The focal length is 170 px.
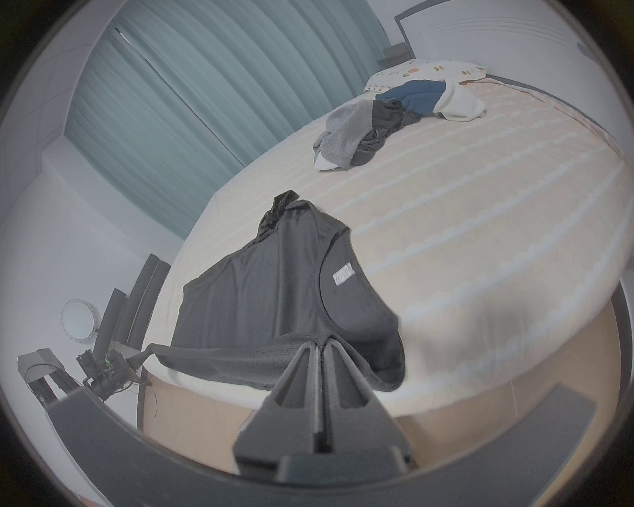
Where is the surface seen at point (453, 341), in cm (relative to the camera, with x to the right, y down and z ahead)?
(13.6, 8.7, 13.0)

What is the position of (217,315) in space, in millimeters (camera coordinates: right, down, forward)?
(-228, 141, 347)

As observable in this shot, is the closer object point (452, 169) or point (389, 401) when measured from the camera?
point (389, 401)

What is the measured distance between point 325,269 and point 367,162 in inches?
11.18

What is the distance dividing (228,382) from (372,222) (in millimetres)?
364

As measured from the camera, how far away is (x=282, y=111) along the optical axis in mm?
1170

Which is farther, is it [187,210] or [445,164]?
[187,210]

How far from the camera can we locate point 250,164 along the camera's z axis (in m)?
1.230

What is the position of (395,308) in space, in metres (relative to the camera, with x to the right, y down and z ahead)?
(0.091, 0.063, 0.182)

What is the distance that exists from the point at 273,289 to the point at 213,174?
1.836 m

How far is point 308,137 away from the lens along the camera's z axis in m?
0.774

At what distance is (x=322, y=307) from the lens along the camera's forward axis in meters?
0.227

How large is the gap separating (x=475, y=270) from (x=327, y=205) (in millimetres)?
286

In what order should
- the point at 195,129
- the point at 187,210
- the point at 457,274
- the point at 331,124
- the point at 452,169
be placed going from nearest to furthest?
the point at 457,274, the point at 452,169, the point at 331,124, the point at 195,129, the point at 187,210

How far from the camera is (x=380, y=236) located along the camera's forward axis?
24.6cm

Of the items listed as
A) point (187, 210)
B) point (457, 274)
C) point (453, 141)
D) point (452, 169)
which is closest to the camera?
point (457, 274)

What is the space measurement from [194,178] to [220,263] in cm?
174.1

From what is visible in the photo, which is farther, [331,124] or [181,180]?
[181,180]

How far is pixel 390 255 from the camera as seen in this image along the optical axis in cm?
22.2

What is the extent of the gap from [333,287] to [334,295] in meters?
0.013

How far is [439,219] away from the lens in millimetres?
207

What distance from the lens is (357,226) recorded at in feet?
0.920

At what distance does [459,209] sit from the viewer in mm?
195
